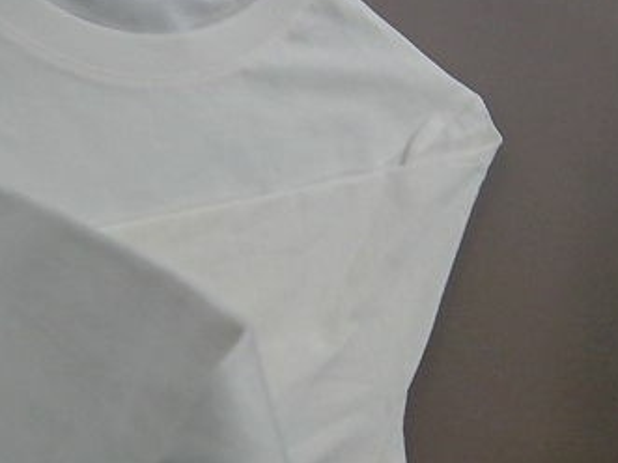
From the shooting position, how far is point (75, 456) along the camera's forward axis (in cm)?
21.0

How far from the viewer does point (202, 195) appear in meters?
0.381

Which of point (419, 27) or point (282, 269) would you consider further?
point (419, 27)

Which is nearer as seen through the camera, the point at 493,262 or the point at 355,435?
the point at 355,435

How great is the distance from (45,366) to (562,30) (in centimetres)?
35.5

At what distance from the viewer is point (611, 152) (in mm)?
482

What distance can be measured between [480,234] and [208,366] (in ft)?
0.856

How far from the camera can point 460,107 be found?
441 mm

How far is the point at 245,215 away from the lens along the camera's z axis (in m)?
0.389

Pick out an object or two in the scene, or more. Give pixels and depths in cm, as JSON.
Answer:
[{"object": "collar", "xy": [107, 12], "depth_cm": 36.7}]

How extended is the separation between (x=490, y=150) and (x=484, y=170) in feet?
0.037

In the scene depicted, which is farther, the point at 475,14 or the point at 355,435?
the point at 475,14

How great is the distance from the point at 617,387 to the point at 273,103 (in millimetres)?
241

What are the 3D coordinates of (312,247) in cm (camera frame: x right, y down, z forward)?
(0.2, 0.7, 40.3)

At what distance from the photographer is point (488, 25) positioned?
45.2cm

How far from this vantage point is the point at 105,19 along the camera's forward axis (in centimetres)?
36.7

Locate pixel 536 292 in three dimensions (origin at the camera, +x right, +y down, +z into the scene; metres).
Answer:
(0.117, 0.031, 0.457)

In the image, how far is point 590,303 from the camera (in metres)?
0.471
